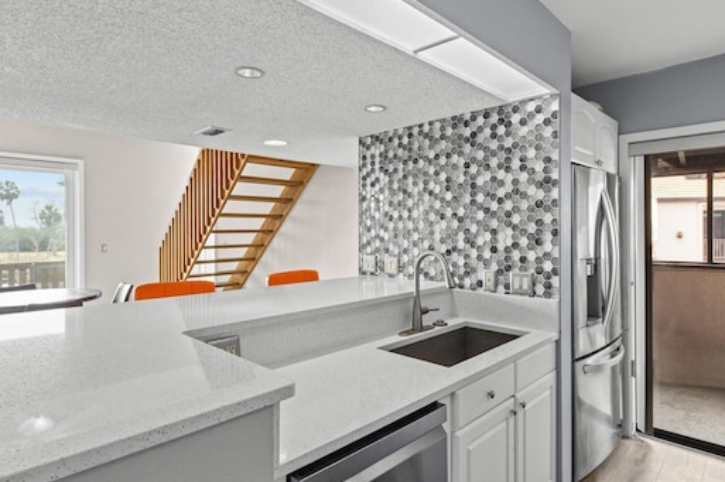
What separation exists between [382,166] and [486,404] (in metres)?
1.78

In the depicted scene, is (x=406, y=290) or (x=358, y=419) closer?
(x=358, y=419)

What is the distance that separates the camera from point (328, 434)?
43.3 inches

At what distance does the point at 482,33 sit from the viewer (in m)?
1.64

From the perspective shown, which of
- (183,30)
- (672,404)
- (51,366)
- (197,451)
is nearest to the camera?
(197,451)

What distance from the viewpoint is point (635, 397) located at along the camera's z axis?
3.00 meters

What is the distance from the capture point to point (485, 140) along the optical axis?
7.72ft

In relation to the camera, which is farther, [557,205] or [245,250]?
[245,250]

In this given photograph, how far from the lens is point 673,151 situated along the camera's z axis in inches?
112

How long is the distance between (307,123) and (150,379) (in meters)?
1.94

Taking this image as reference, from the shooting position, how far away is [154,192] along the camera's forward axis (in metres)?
6.18

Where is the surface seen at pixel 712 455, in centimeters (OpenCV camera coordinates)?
(219, 134, 262)

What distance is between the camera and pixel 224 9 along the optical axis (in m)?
1.31

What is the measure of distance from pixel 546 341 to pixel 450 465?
867 mm

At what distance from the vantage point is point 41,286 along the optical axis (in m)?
5.26

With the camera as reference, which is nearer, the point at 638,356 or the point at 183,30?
the point at 183,30

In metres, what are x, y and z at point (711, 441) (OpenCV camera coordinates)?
(2.23, 1.28, 2.69)

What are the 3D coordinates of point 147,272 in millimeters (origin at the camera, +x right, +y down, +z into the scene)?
(-2929, 430, 6084)

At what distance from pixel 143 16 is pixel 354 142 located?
6.27 ft

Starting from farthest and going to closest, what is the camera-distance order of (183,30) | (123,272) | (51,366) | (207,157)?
(123,272) → (207,157) → (183,30) → (51,366)

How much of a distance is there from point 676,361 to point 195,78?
346 cm

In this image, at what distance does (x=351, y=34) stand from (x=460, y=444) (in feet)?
4.70

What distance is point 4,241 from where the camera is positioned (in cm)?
496
